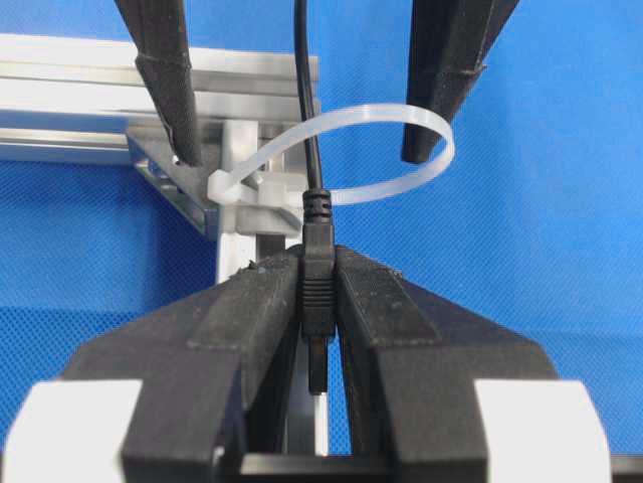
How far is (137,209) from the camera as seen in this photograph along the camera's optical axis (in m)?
0.209

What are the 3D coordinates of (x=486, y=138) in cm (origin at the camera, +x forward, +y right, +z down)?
(24.3, 6.7, -3.8)

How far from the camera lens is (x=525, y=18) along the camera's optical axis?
0.276m

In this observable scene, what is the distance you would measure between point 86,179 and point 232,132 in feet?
0.179

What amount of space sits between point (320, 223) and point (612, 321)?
0.120 metres

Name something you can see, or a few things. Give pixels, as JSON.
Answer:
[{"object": "black wire", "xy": [302, 91]}]

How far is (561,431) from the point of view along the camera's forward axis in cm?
6.3

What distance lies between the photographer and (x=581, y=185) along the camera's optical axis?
0.239m

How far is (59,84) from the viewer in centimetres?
19.4

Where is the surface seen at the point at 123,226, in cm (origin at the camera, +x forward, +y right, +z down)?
(20.5, -6.0, -0.3)

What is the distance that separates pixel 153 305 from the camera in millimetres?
194

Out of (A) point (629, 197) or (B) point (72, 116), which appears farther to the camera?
(A) point (629, 197)

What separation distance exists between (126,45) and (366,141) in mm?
89

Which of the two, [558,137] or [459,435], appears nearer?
[459,435]

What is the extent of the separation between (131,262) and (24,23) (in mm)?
106

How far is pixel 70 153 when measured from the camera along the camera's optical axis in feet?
0.680

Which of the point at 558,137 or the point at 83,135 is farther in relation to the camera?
the point at 558,137

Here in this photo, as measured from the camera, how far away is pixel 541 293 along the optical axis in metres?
0.215
